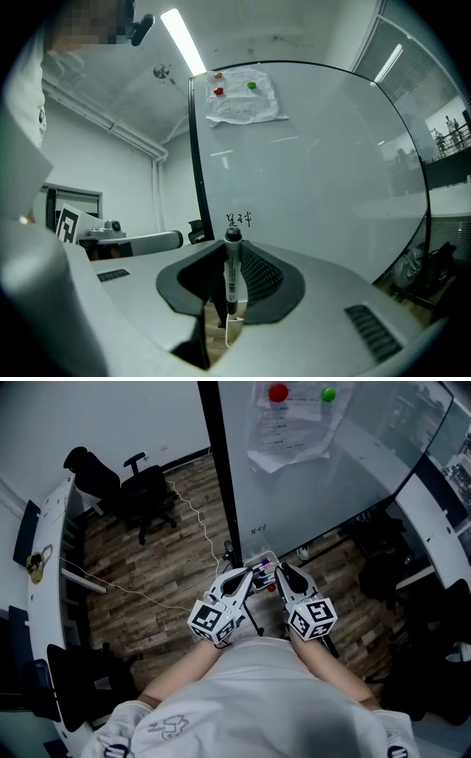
<question>What depth does the camera see the little handwriting at (x=238, y=219) at (centimetres)? Return JSON.</question>
<answer>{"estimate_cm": 22}</answer>
<question>Can you tell how far pixel (x=185, y=188) is from the camera (centimetres)? Return JSON.</question>
<answer>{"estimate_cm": 236}</answer>
<question>Which has the lower depth value, pixel (x=272, y=219) or pixel (x=154, y=245)? Return JSON.</question>
<answer>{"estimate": "pixel (x=154, y=245)"}</answer>
<question>How much larger is the depth of pixel (x=175, y=130) than that of pixel (x=176, y=101) (centimetres)? Return JSON.</question>
<answer>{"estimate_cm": 54}</answer>
<question>How much is the distance from the little handwriting at (x=238, y=219) to pixel (x=185, y=188) (centimetres)? Return JSON.</question>
<answer>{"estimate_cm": 241}</answer>
<question>Determine the distance from pixel (x=272, y=219) to pixel (x=154, y=245). (in centimetres) Return JSON.</question>
<answer>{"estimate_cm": 20}</answer>
<question>Identify the one closer to the camera: pixel (x=236, y=226) or pixel (x=264, y=113). Return JSON.</question>
<answer>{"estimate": "pixel (x=236, y=226)"}</answer>
<question>How far is pixel (x=176, y=101) away from pixel (x=264, y=113) (centimetres)? Return JSON.</question>
<answer>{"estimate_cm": 269}</answer>
